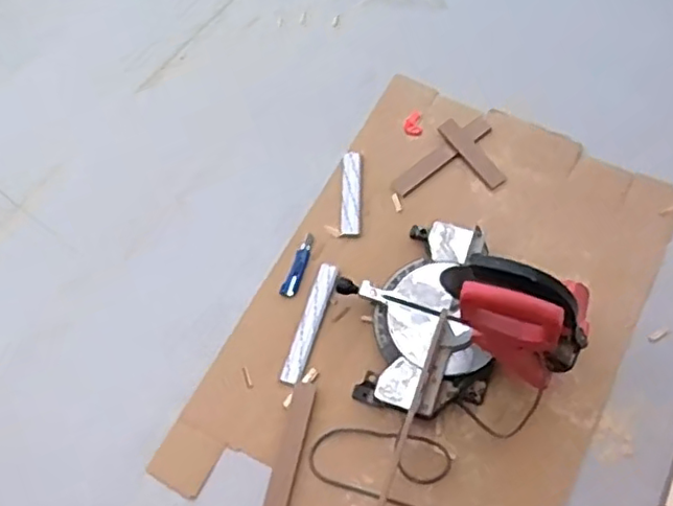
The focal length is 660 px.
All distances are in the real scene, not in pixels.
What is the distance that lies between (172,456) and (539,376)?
76.3 cm

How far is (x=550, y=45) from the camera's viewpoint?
2084 mm

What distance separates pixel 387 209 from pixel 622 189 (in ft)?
1.79

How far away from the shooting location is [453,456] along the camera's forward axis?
4.489 feet

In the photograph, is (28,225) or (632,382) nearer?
(632,382)

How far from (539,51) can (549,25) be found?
0.279 ft

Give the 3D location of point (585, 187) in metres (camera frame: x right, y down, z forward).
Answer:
(0.586, -0.153, 1.558)

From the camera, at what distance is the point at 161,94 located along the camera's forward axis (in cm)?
172.6

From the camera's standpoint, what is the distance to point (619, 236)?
150.5cm

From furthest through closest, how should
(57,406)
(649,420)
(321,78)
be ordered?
(321,78) > (57,406) > (649,420)

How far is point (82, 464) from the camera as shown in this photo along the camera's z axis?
1.47m

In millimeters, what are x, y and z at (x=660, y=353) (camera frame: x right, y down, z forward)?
(691, 215, 1412)

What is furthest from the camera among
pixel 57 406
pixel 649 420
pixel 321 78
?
pixel 321 78

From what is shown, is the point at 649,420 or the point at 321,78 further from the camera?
the point at 321,78

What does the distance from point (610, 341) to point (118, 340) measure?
111.1 cm

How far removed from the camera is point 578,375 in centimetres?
140.8

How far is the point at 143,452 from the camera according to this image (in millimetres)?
1459

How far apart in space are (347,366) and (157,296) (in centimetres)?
50.0

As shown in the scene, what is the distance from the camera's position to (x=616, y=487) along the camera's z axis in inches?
51.80

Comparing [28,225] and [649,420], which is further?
[28,225]

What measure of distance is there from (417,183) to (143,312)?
725mm

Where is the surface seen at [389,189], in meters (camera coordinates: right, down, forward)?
(0.128, -0.153, 1.608)

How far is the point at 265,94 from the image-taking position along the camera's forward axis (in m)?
1.73
